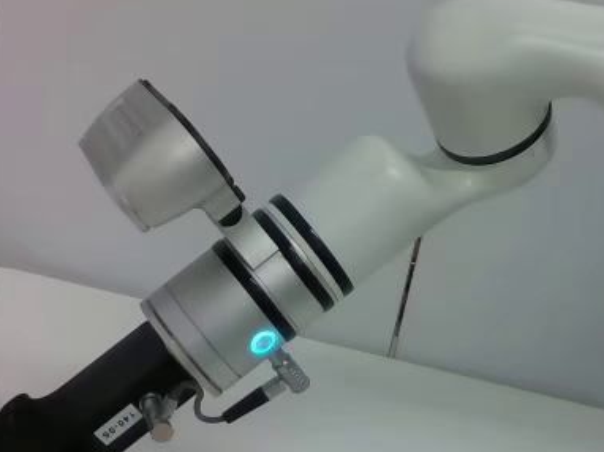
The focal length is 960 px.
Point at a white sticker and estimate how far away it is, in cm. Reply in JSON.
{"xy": [128, 416], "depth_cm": 42.1}
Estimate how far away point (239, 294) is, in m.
0.42
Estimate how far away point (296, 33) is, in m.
0.77
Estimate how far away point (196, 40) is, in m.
0.78
